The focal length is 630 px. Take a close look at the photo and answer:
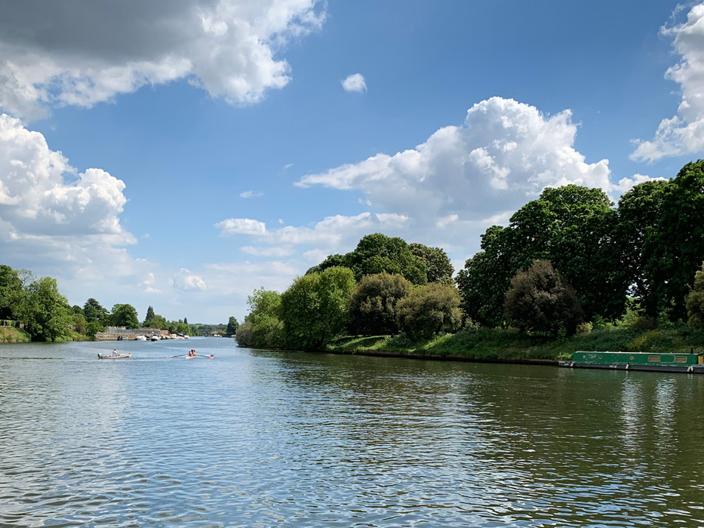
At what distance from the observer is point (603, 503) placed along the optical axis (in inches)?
571

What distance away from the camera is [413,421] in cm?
2689

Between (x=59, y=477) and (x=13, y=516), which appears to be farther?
(x=59, y=477)

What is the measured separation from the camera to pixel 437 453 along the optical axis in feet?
65.6

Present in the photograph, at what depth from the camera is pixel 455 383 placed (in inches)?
1752

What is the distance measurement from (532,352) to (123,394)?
49352mm

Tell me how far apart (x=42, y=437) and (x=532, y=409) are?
2122 centimetres

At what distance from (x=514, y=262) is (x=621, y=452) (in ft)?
196

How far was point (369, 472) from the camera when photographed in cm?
1737

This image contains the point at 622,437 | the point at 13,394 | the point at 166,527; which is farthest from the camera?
the point at 13,394

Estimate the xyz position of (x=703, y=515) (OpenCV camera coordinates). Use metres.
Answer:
(7.41, 5.31, 13.53)

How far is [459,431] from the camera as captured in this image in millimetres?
24103

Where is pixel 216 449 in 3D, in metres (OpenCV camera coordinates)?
(-4.42, 6.01, 20.33)

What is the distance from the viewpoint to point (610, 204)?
80.0 meters

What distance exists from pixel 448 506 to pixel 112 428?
49.0ft

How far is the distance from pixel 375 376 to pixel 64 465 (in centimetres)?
3615

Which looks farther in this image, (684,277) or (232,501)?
(684,277)

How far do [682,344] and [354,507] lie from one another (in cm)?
5601

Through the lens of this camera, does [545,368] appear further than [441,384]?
Yes

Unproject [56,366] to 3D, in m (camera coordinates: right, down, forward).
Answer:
(-29.32, 10.14, 61.57)

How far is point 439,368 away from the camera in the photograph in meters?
62.0

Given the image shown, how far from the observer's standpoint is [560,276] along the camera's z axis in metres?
71.2

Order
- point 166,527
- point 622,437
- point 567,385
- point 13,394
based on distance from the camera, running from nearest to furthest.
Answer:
point 166,527 < point 622,437 < point 13,394 < point 567,385
